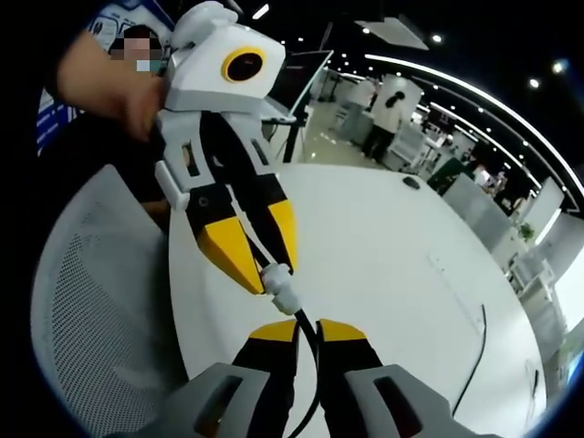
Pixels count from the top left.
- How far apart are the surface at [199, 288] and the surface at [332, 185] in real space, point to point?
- About 458 millimetres.
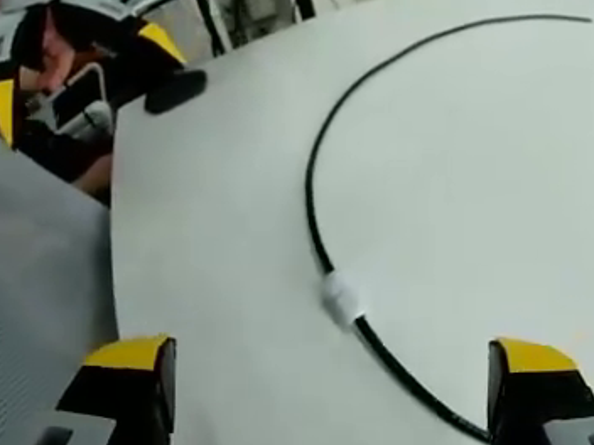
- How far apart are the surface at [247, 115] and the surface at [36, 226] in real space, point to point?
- About 260 millimetres.
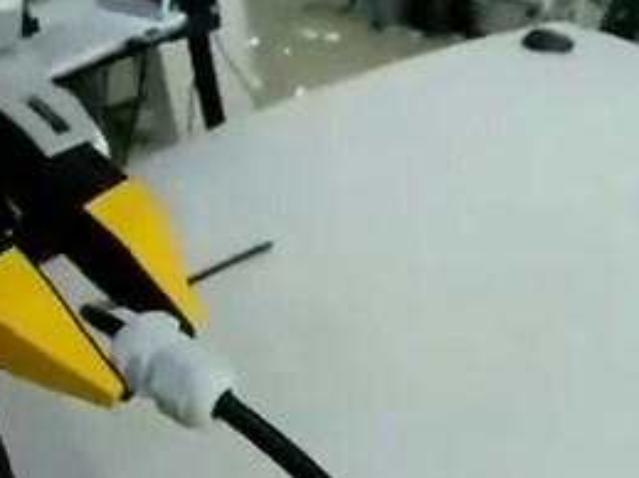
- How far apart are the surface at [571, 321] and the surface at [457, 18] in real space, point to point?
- About 3525 millimetres.
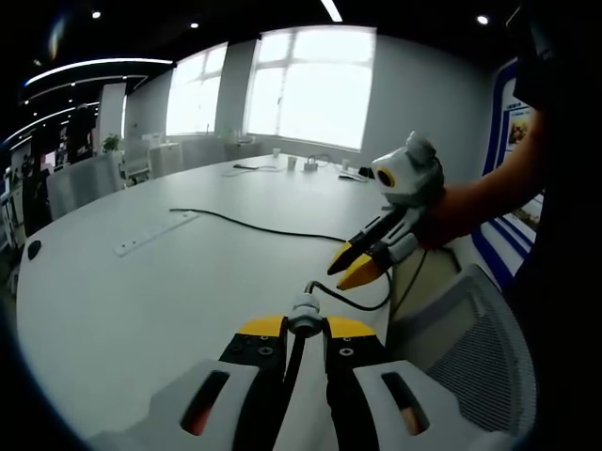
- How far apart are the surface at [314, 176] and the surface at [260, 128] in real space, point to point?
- About 2033 millimetres.
